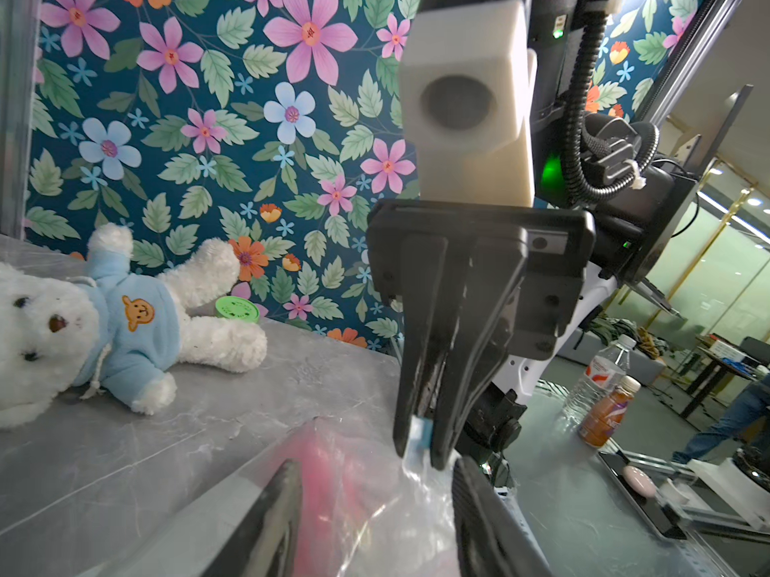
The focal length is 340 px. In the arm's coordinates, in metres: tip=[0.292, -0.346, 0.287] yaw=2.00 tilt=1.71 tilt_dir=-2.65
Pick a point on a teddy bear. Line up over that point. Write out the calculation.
Teddy bear: at (23, 337)
Going straight down, the gripper lands: below the image
Gap right in the image: about -0.276 m
Gap up in the image: about 0.193 m
Image right, in the arm's axes = (cos(yaw), sin(yaw)) = (cos(2.00), sin(2.00)) = (-0.416, 0.909)
Image up, in the arm's axes = (-sin(yaw), cos(yaw)) = (-0.909, -0.416)
Move = gap right * image right + gap up * image up = -0.276 * (-0.416, 0.909) + 0.193 * (-0.909, -0.416) = (-0.061, -0.331) m
Target = tip + move = (0.292, -0.346) + (-0.061, -0.331) = (0.231, -0.677) m
Distance to move = sqrt((-0.061)^2 + (-0.331)^2) = 0.337 m
Lined up to begin with (within 0.02 m)? 0.337 >= 0.02, so no
